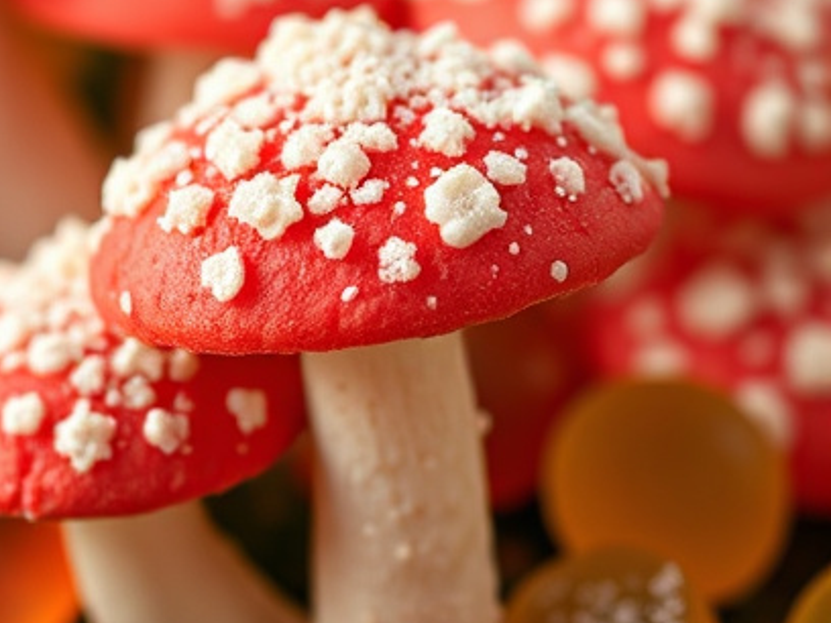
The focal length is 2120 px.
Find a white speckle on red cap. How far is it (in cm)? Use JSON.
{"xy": [463, 206], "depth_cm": 12.1}
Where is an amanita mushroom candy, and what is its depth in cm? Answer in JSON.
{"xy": [379, 302], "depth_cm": 11.9}
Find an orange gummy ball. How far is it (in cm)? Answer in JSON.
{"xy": [669, 481], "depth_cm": 15.7}
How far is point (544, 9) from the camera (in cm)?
16.2
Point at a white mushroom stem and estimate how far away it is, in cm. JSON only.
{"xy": [402, 546], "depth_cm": 13.9}
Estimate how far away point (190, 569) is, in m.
0.147
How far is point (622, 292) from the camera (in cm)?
17.9
